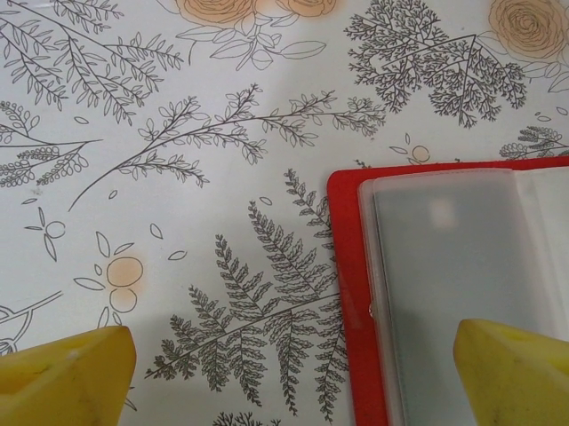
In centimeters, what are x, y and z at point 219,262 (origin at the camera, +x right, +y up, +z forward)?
(-2.6, -1.8, 12.9)

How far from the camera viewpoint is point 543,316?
0.14 m

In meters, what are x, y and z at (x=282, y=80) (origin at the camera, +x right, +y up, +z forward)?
(-0.002, 0.057, 0.147)

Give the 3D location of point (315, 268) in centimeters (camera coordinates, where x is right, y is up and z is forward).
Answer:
(1.0, -2.1, 13.2)

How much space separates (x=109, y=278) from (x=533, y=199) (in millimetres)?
172

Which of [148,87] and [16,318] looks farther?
[148,87]

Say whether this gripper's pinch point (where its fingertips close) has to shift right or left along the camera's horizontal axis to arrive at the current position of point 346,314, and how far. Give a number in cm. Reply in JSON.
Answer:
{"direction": "right", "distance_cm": 2.0}

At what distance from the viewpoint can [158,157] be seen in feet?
0.45

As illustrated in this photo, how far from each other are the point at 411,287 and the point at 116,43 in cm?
15.6

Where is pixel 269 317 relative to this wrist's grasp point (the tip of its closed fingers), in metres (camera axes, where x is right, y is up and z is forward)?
(-0.008, -0.004, 0.033)

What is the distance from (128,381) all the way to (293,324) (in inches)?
2.24

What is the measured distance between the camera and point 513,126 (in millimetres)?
152

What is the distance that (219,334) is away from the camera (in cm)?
12.4

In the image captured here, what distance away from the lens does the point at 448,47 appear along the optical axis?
0.16 meters

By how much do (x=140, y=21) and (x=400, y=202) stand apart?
13.4 cm

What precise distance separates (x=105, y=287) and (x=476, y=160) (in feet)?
0.51

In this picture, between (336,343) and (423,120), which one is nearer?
(336,343)

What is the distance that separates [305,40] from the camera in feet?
0.50

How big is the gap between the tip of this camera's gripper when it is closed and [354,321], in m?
0.04

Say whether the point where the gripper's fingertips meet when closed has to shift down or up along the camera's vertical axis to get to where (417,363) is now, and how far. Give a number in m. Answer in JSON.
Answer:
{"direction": "down", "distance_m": 0.021}

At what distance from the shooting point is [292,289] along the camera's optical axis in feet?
0.42

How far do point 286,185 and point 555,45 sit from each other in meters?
0.15

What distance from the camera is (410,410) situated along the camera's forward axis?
124mm

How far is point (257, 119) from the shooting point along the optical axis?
14.2 cm
